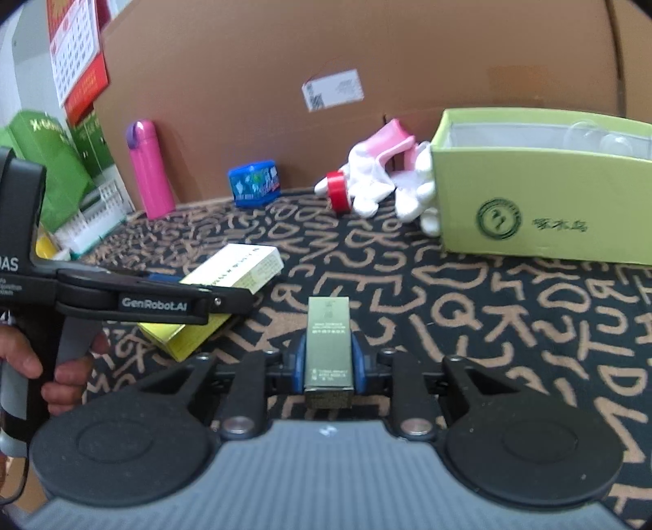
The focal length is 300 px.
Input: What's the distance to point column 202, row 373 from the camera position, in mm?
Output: 76 mm
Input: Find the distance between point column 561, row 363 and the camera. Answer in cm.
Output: 12.4 cm
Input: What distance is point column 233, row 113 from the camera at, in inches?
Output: 16.6 in
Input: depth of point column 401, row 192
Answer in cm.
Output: 32.4 cm
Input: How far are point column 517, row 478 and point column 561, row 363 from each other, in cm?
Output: 13.5 cm
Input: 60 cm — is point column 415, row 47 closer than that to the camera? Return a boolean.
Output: True
